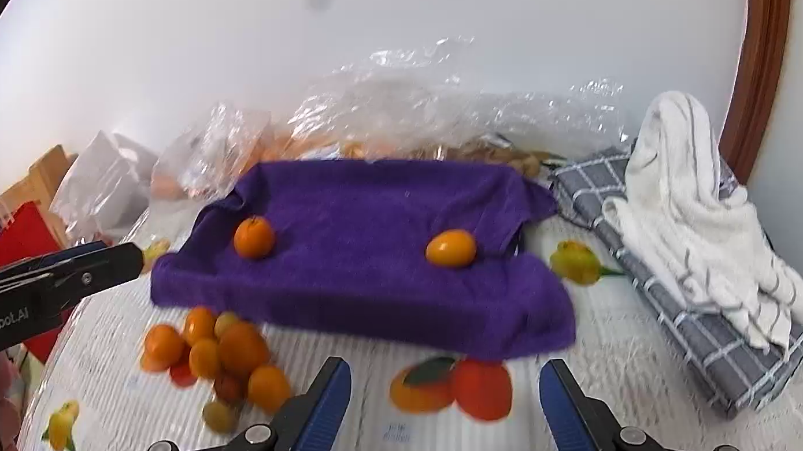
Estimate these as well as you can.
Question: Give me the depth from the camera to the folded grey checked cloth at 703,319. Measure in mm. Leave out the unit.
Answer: 239

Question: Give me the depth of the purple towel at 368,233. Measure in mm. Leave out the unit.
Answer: 349

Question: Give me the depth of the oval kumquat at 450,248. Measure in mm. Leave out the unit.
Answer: 295

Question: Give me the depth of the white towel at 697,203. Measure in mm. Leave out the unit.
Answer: 247

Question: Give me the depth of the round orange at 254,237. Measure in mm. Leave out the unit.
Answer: 304

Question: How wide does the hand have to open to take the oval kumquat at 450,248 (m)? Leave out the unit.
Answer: 0.042

